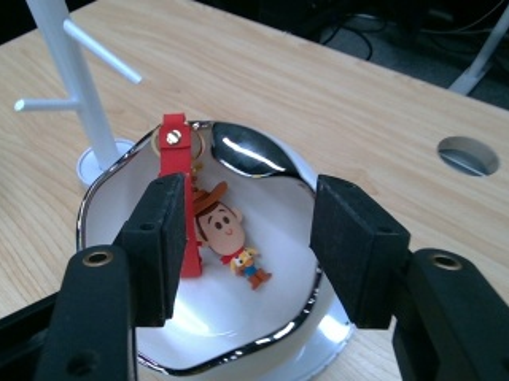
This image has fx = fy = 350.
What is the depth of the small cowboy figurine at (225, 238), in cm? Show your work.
Physical span ≈ 2.4 cm
Endpoints: (209, 247), (243, 230)
Apparent span = √((243 − 209)² + (247 − 230)²) = 38 px
Distance from the camera = focal length × physical span ÷ apparent span = 350 × 2.4 ÷ 38 = 22.1 cm
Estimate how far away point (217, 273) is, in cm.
21.8
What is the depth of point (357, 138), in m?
0.324
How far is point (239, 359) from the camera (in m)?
0.131
